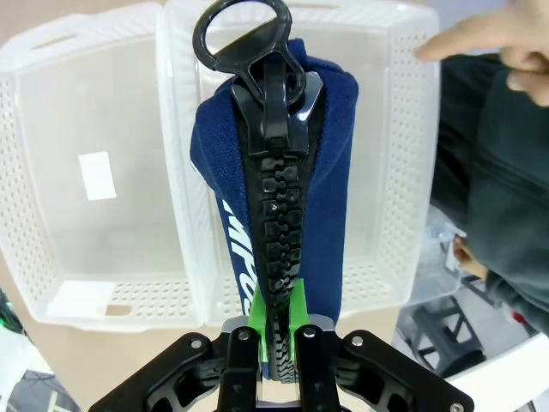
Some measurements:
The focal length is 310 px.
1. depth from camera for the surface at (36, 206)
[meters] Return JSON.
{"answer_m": 0.289}
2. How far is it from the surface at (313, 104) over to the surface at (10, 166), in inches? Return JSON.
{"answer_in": 12.9}
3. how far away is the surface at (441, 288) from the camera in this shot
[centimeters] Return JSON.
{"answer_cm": 146.6}
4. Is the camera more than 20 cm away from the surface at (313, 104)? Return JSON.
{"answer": false}
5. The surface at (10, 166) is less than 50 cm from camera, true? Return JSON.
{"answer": true}
